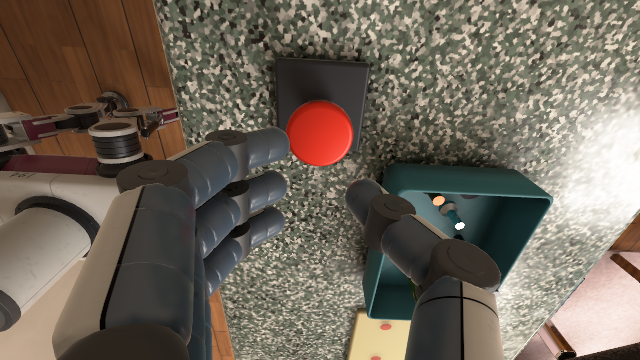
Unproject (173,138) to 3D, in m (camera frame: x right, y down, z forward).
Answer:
(-0.633, -0.179, 1.129)

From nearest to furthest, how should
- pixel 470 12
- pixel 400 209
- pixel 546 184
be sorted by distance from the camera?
pixel 400 209 < pixel 470 12 < pixel 546 184

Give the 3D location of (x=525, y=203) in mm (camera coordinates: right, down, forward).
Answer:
(231, 26, 294)

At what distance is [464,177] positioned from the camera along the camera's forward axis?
282 mm

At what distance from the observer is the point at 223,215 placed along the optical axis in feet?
0.331

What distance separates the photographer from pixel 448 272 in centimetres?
8.3

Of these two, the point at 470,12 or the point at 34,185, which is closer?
the point at 470,12

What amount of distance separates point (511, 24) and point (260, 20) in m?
0.227

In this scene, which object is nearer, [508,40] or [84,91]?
[508,40]

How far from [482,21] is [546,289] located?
0.433 m

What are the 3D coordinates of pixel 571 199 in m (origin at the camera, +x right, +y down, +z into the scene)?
(0.321, 0.025, 0.333)

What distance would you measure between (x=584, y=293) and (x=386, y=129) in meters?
2.172

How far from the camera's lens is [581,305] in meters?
1.667

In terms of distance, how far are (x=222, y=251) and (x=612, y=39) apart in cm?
37.4

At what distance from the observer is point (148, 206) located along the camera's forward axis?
0.061m

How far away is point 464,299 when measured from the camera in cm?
7.3

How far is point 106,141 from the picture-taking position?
59.9 cm

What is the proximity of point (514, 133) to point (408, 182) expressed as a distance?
13.8cm

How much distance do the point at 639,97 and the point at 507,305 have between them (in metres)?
0.348

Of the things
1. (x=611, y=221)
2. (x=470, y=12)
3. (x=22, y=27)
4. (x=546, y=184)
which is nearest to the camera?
(x=470, y=12)

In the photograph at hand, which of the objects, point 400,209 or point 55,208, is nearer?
point 400,209

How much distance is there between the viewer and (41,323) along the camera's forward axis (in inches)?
48.64

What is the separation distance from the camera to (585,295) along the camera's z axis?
1616mm
